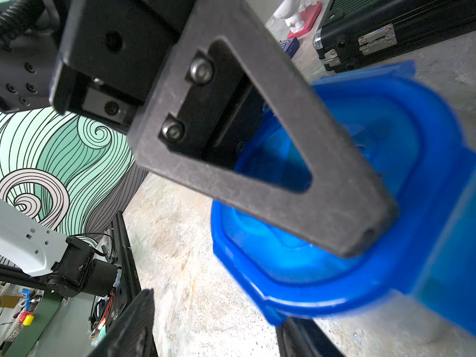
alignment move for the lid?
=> Right 0.056 meters, up 0.075 meters.
